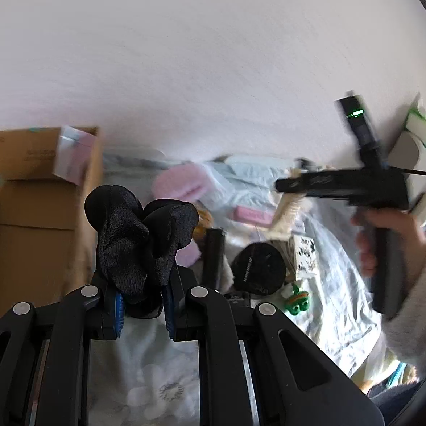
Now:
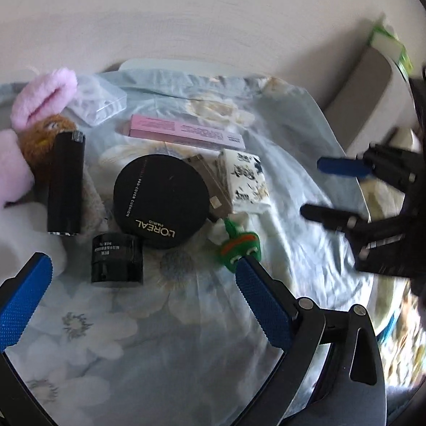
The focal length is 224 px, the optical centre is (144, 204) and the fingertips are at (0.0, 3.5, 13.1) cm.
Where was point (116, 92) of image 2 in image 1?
[227, 186]
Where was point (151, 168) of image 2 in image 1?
[256, 252]
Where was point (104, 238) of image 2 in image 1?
[233, 294]
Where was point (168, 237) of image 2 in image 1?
[264, 293]
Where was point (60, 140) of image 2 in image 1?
[212, 235]
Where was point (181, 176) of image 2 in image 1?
[272, 257]
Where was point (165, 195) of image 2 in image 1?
[264, 270]
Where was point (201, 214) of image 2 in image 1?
[281, 280]
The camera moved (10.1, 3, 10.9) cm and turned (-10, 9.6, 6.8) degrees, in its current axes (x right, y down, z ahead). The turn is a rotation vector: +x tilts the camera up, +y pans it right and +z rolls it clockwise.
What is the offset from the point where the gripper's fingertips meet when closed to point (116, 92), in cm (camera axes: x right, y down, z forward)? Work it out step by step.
Match in image 1: (227, 186)
Lens distortion: too large to triangulate
Estimated depth ≈ 23.9 cm
Right of the camera ≈ -3.4 cm
Down from the camera ≈ -13.2 cm
Offset = (right, down, depth) - fingertips = (-3.4, -13.2, 23.9) - (0.0, 3.5, 13.1) = (-3.4, -16.7, 10.8) cm
Would closing now pinch that exact spot? no
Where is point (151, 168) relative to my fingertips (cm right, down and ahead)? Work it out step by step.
Match in image 1: (256, 252)
Lens distortion: too large to triangulate
Estimated depth ≈ 18.8 cm
Right of the camera = (x - centre x) * depth / focal length = (151 - 144) * 18.8 / 224 = 0.6 cm
Down from the camera = (y - centre y) * depth / focal length = (168 - 204) * 18.8 / 224 = -3.0 cm
Offset = (right, down, depth) - fingertips = (0.6, -3.0, 18.8) - (0.0, 3.5, 13.1) = (0.6, -6.5, 5.7) cm
Would closing now pinch that exact spot? no
